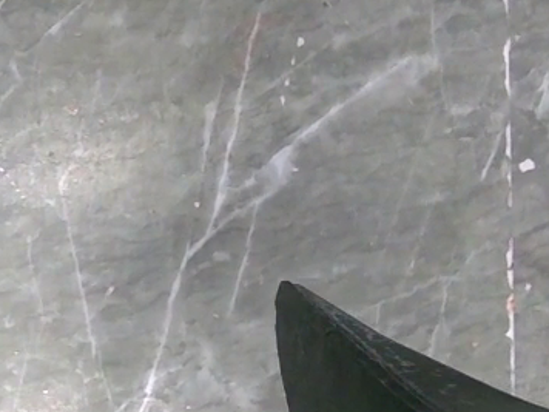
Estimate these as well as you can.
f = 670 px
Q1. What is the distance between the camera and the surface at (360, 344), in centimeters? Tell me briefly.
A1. The camera sees the surface at (360, 344) at a depth of 10.9 cm.

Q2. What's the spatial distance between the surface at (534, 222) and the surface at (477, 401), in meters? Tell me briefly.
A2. A string stretched from the surface at (534, 222) to the surface at (477, 401) would measure 0.295 m.

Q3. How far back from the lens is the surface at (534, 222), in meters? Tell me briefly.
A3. In camera coordinates, the surface at (534, 222) has a depth of 0.367 m.

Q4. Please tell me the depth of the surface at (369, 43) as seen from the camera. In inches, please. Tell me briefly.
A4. From where the picture was taken, the surface at (369, 43) is about 13.7 in away.

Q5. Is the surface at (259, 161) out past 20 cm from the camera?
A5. yes

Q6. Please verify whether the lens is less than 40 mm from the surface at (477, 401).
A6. no

